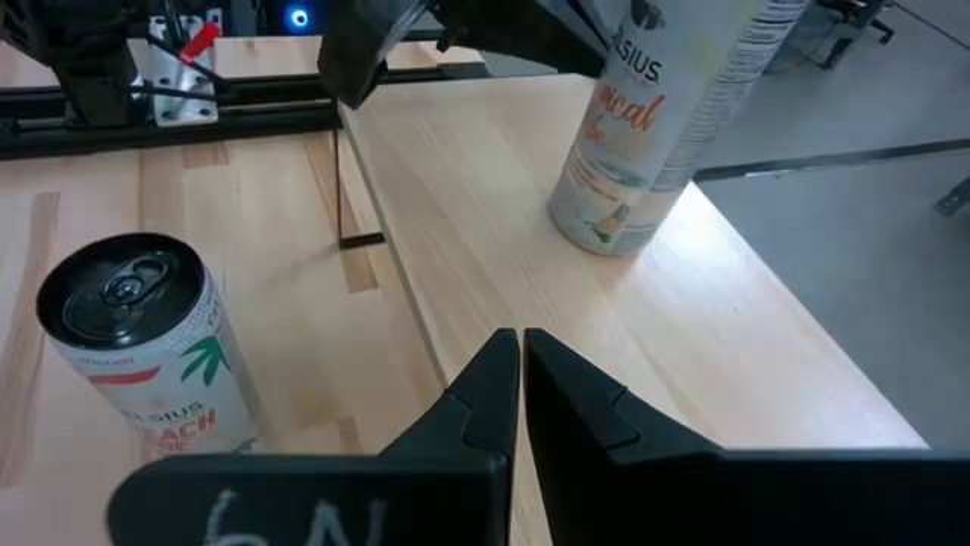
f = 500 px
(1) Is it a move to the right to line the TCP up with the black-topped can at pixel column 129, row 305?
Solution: no
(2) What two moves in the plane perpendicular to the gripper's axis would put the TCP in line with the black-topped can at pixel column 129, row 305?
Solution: left: 14.3 cm, then down: 2.1 cm
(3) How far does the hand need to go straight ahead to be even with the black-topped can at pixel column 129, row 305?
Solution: 7.1 cm
